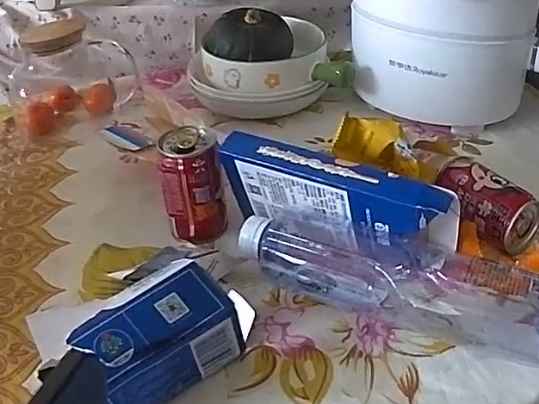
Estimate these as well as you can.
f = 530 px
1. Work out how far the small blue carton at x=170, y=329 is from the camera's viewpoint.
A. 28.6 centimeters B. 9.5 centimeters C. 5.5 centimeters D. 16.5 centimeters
A
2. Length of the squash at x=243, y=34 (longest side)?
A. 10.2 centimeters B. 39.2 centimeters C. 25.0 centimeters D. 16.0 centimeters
A
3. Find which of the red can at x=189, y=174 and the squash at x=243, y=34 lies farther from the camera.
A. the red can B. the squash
B
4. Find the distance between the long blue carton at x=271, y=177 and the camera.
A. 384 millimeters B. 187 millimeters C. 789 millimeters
A
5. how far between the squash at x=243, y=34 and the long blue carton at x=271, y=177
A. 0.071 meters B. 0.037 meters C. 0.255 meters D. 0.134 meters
C
